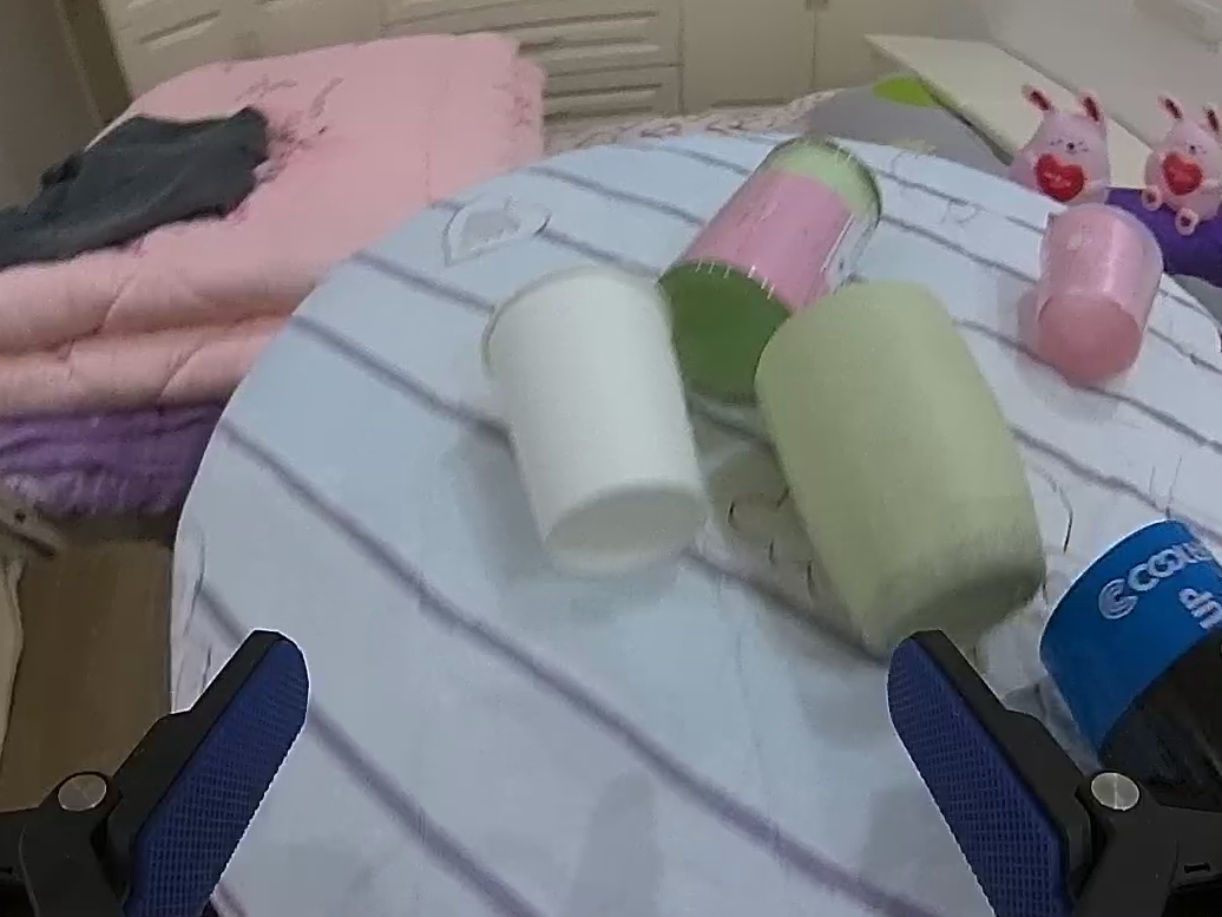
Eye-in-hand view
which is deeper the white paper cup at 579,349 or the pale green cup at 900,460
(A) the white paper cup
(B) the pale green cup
(A) the white paper cup
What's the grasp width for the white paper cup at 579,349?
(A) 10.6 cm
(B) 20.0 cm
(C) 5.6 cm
(C) 5.6 cm
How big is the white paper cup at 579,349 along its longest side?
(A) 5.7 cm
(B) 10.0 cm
(B) 10.0 cm
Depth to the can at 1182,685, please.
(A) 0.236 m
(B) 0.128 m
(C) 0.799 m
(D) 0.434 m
(B) 0.128 m
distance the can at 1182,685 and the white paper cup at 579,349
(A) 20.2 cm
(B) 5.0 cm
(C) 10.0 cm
(A) 20.2 cm
